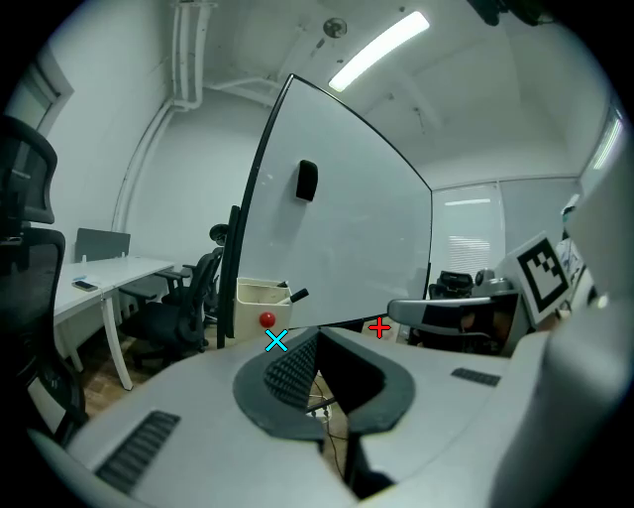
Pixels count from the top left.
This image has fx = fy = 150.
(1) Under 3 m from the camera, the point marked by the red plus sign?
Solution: Yep
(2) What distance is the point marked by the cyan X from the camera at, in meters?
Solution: 0.09 m
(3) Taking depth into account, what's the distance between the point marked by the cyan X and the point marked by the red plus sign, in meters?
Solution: 2.74 m
